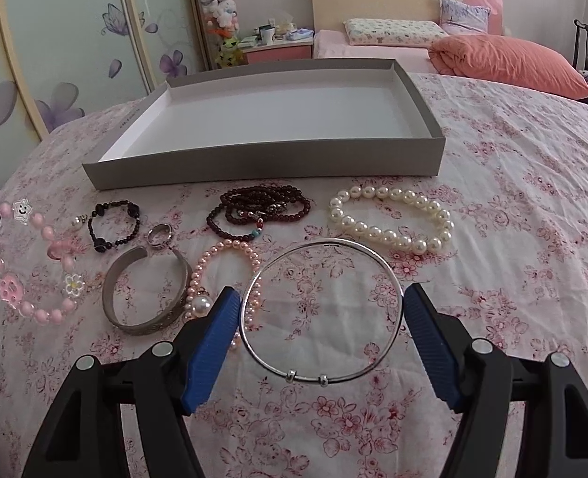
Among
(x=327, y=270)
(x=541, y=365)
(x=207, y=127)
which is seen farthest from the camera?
(x=207, y=127)

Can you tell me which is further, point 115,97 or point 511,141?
point 115,97

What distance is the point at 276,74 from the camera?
0.333 m

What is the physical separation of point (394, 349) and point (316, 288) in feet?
0.173

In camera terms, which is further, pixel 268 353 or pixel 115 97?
pixel 115 97

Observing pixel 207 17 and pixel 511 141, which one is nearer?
pixel 511 141

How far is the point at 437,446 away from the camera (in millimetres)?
92

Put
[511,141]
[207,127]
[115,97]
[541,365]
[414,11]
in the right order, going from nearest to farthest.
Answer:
[541,365] < [511,141] < [207,127] < [115,97] < [414,11]

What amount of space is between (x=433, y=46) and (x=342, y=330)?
61.17 inches

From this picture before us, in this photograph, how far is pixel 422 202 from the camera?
17.7 centimetres

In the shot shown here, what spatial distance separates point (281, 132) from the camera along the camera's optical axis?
0.260m

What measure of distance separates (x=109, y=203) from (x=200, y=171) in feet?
0.329

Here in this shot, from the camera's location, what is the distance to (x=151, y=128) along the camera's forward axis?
1.031 ft

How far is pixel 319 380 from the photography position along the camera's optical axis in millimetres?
123

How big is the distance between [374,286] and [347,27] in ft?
6.304

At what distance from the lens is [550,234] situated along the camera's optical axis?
0.477 feet

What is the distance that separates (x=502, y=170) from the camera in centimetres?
19.4

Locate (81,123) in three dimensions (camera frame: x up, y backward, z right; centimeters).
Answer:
(21.0, -42.1, -42.6)

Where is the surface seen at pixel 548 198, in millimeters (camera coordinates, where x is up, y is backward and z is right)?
(29, -168, 208)

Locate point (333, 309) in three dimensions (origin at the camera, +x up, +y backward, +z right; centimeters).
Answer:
(-3.6, -14.6, 2.0)

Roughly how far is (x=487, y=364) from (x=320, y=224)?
13.6cm

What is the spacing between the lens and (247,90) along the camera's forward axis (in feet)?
1.118

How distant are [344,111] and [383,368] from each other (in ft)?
0.801
